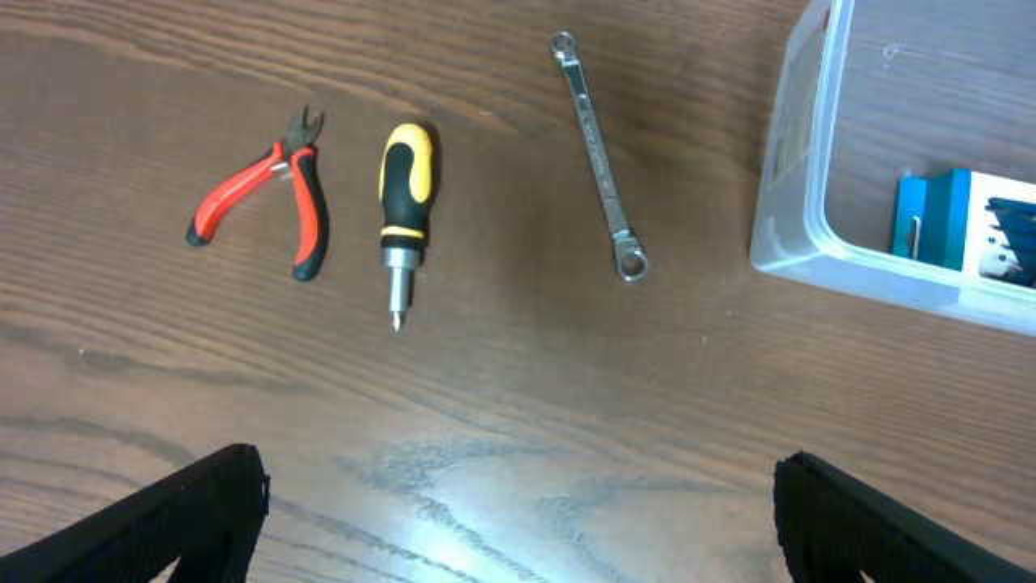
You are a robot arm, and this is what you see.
Tip to tip, the yellow-and-black screwdriver measures about 10.9 cm.
Measured from the camera, the yellow-and-black screwdriver is 30.0 cm away.
The real width of the yellow-and-black screwdriver is roughly 2.4 cm.
From the lens, the slim metal wrench is about 31.6 cm away.
